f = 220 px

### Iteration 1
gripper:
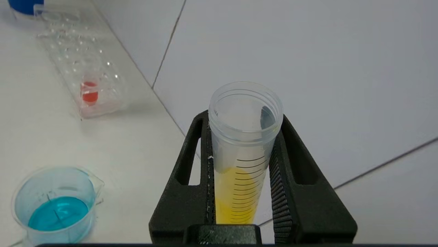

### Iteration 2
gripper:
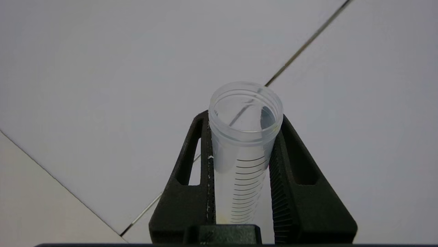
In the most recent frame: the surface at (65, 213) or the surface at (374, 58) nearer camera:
the surface at (374, 58)
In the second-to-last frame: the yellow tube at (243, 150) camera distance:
102 millimeters
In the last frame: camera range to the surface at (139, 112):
298 millimeters
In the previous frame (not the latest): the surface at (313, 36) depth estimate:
276 millimeters
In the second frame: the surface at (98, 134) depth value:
325 millimeters
